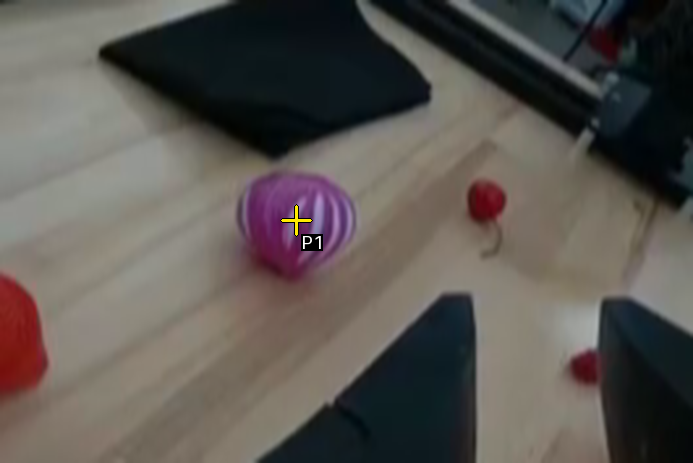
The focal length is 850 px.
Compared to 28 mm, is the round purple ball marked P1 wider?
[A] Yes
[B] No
A
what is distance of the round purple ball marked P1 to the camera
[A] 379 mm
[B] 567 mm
A
